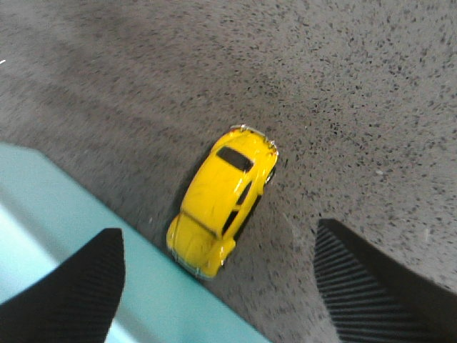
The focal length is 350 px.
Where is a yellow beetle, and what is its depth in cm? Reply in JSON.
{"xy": [226, 187], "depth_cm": 22.9}
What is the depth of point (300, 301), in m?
0.241
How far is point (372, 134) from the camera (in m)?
0.234
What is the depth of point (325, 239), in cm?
10.3
